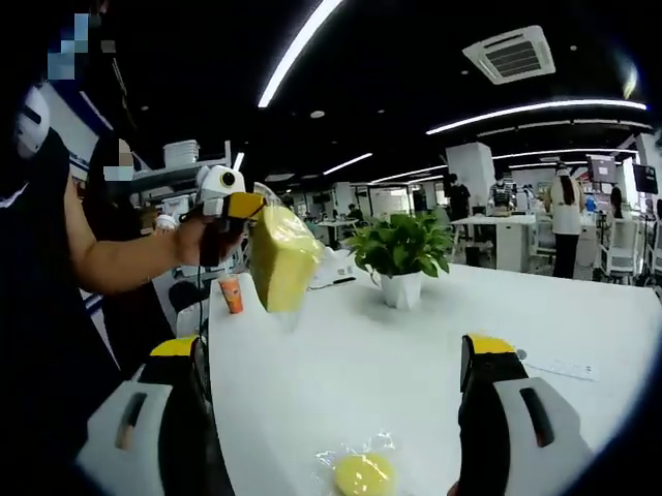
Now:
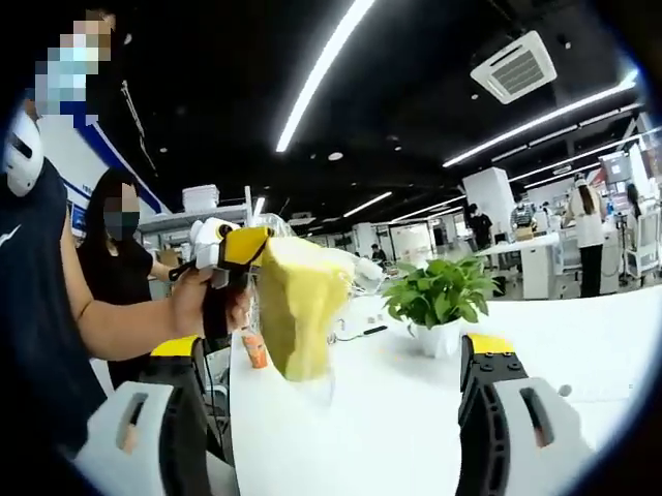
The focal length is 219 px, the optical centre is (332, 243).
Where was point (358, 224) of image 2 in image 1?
[337, 183]
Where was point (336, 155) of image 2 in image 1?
[318, 113]
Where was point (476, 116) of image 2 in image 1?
[464, 90]
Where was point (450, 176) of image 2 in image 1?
[433, 144]
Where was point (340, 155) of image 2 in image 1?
[322, 113]
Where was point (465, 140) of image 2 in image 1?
[452, 111]
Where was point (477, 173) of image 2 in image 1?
[461, 145]
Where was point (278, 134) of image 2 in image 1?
[260, 91]
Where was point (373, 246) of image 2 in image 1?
[351, 205]
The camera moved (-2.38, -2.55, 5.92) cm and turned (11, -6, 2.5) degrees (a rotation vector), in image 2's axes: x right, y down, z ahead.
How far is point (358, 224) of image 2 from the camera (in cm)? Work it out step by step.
Same point in image 1: (337, 183)
Lens distortion: small
Without the rotation = (337, 183) rotated by (-11, 6, -2.5) degrees = (358, 226)
Disparity in y = 226 − 224 = 2 px, too small to triangulate
Depth by eye ≈ 565.1 cm
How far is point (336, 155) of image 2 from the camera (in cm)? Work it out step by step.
Same point in image 1: (318, 113)
Lens distortion: too large to triangulate
Depth by eye ≈ 328.2 cm
